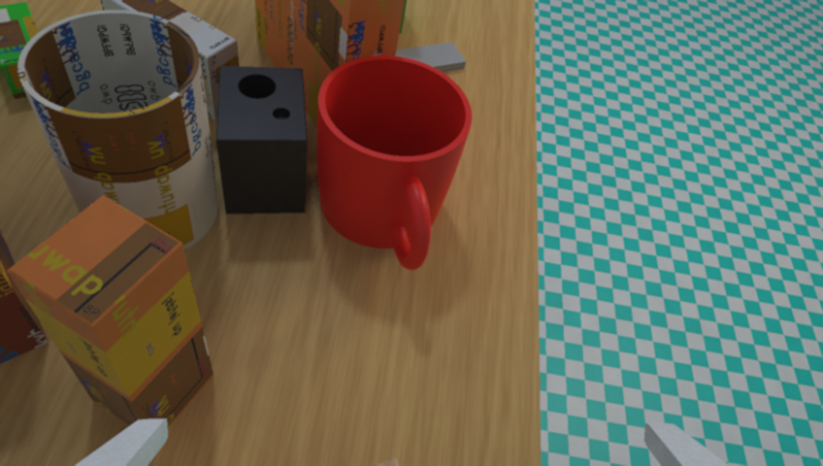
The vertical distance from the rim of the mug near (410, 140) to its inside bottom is 7.7 centimetres.
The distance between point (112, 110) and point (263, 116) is 8.7 centimetres.
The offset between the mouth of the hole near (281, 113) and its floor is 0.5 centimetres.
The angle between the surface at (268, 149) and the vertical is 0°.
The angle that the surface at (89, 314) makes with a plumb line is 89°.
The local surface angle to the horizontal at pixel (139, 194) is 89°.
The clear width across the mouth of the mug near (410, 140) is 7.8 centimetres.
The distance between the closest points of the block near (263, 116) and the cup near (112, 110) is 0.4 centimetres.
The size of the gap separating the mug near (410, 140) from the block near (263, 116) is 0.6 centimetres.
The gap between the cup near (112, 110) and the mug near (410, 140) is 5.7 centimetres.
